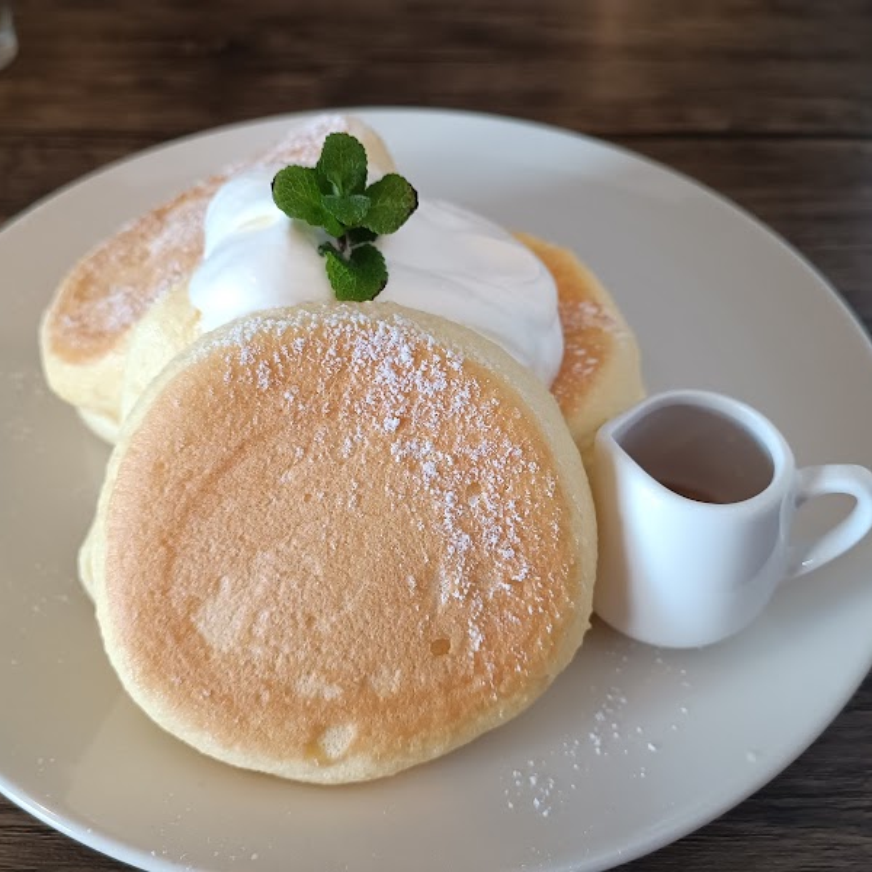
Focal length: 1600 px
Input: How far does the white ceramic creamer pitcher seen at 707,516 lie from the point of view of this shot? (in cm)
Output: ~37.3 cm
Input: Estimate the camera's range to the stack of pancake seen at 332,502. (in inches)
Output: ~14.9 in
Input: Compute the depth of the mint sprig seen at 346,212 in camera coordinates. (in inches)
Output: ~15.8 in
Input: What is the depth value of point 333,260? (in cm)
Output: ~40.4 cm
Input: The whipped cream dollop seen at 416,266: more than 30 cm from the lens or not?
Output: yep
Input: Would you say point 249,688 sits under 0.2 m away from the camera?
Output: nope
